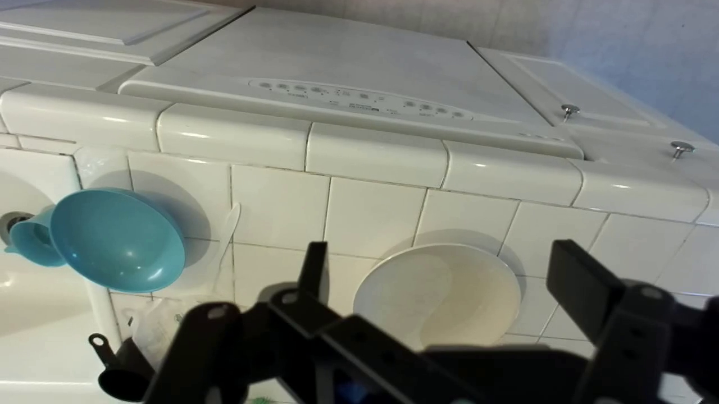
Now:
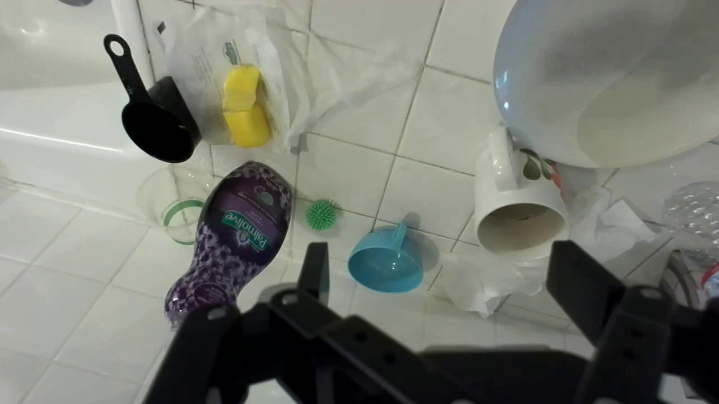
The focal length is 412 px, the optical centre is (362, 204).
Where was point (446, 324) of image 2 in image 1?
out of view
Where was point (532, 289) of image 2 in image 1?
out of view
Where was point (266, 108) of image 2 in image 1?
hidden
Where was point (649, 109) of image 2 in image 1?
[458, 325]
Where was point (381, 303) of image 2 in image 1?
out of view
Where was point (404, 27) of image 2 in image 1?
hidden
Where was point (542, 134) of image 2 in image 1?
hidden
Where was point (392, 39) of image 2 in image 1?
hidden
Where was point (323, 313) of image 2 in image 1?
on the gripper
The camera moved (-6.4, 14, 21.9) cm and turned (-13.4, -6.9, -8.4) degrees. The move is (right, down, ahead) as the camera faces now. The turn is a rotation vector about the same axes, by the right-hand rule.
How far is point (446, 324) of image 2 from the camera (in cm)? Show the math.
In image 1: out of view, so can't triangulate
Depth by eye ≈ 61.7 cm
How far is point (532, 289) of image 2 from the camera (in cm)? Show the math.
In image 1: out of view, so can't triangulate
Depth by eye ≈ 55.3 cm
